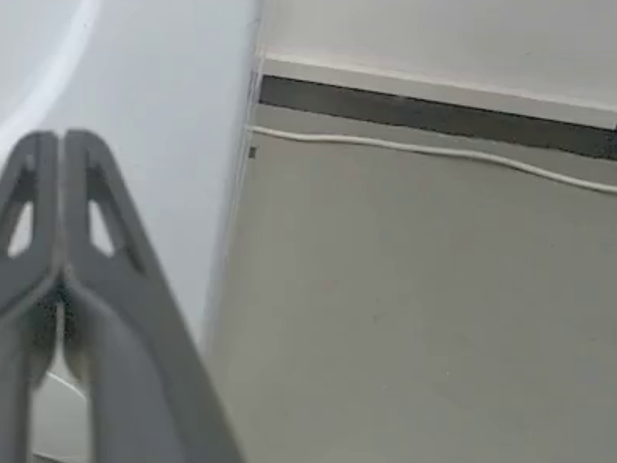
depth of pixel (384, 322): 79 cm
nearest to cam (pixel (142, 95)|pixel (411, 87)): pixel (142, 95)
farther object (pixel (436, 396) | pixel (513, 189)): pixel (513, 189)
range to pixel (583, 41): 91 cm
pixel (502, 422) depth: 74 cm
